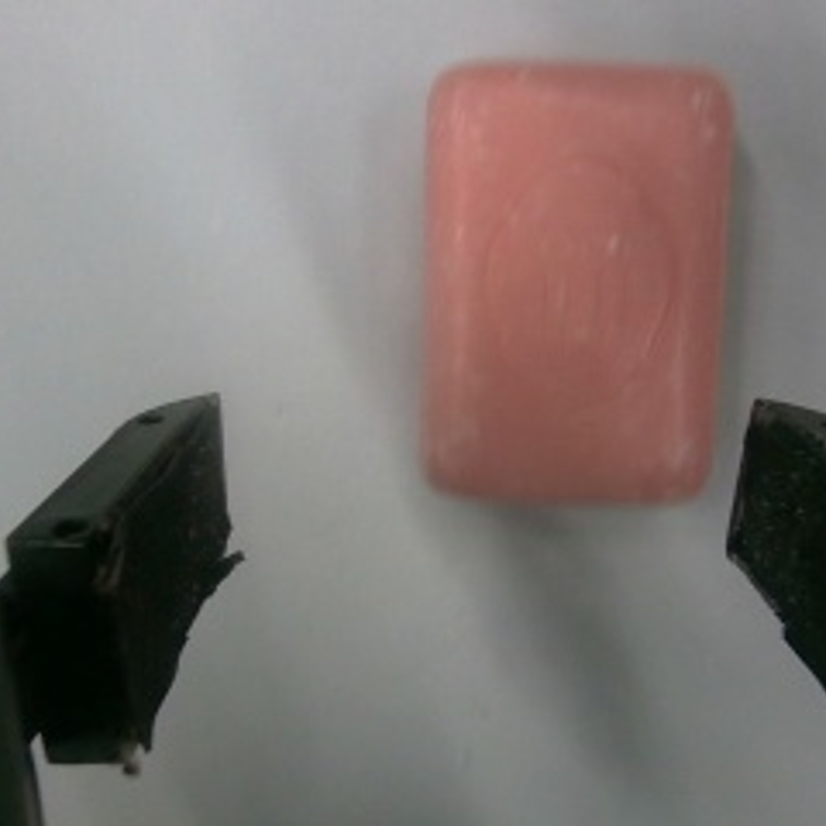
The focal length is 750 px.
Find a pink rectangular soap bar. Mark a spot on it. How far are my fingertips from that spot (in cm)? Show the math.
Where the fingertips would meet: at (464, 456), depth: about 11.2 cm
Pink rectangular soap bar: at (576, 149), depth: about 12.6 cm
Ahead = object depth - fingertip depth = 12.6 - 11.2 = 1.4 cm
Right of the fingertips: about 2.0 cm
Down from the fingertips: about -5.1 cm
Total distance = sqrt(ahead^2 + right^2 + down^2) = sqrt(1.4^2 + 2.0^2 + (-5.1)^2) = 5.7 cm
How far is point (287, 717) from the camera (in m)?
0.175
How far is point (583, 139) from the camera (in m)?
0.126
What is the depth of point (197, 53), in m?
0.157
